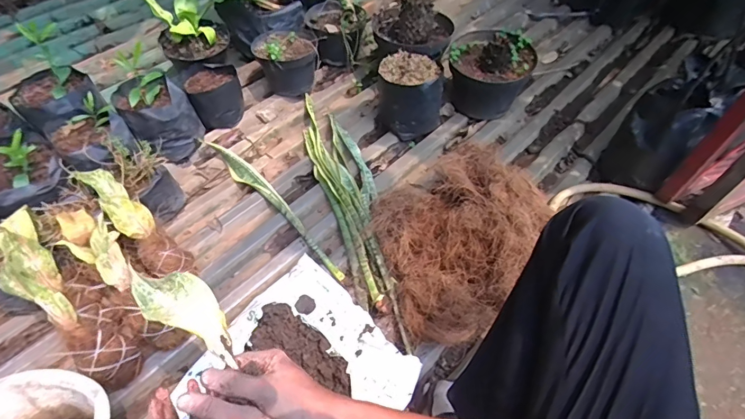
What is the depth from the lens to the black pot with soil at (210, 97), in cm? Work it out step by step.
Edge pixels: (212, 64), (212, 130)
True size parallel to the image plane ≈ 17.1 cm
Apparent size = 130 − 64 = 66 px
Focal length ≈ 420 px
Depth = focal length × true size ÷ apparent size = 420 × 17.1 ÷ 66 = 108.8 cm
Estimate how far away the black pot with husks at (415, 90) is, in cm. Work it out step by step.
Edge pixels: (405, 51), (405, 141)
True size parallel to the image plane ≈ 23.1 cm
Apparent size = 141 − 51 = 90 px
Depth = focal length × true size ÷ apparent size = 420 × 23.1 ÷ 90 = 107.8 cm
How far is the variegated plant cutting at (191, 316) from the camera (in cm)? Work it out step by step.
Edge pixels: (129, 268), (238, 368)
True size parallel to the image plane ≈ 16.3 cm
Apparent size = √((238 − 129)² + (368 − 268)²) = 148 px
Depth = focal length × true size ÷ apparent size = 420 × 16.3 ÷ 148 = 46.3 cm
